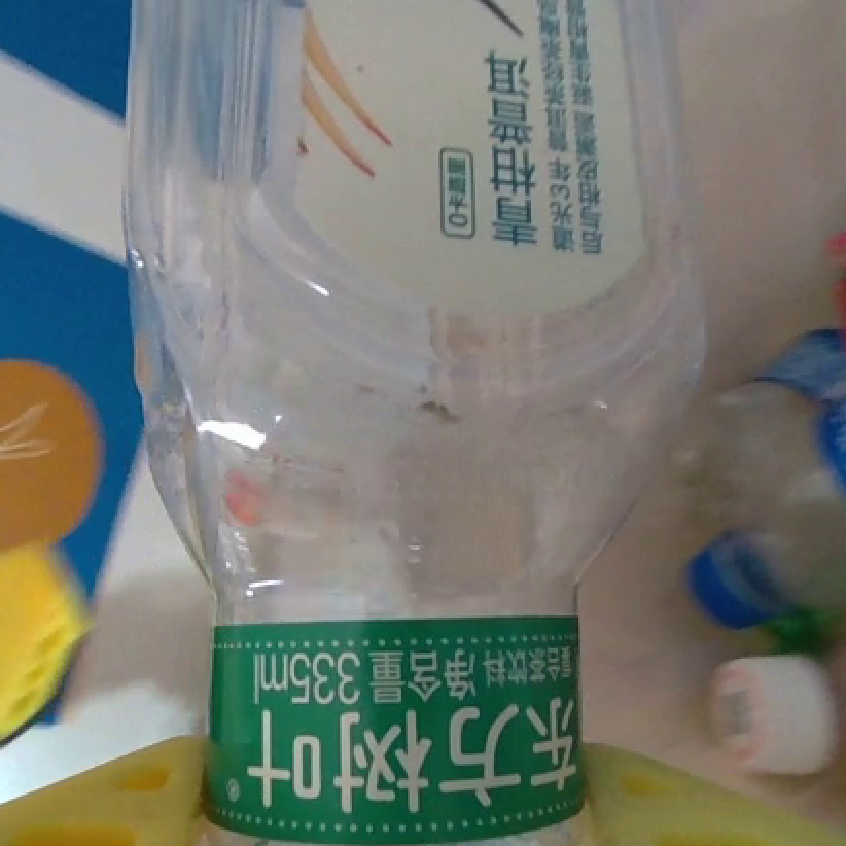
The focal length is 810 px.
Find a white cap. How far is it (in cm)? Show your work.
Position in the image: (772, 705)
Opposite edges: (773, 657), (773, 772)
Apparent size = 772 - 657 = 115 px
Physical size ~ 3.0 cm
Depth = focal length * physical size / apparent size = 810 * 3.0 / 115 = 21.1 cm
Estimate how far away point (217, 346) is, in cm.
8.7
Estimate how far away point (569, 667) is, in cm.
8.5
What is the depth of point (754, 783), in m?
0.227
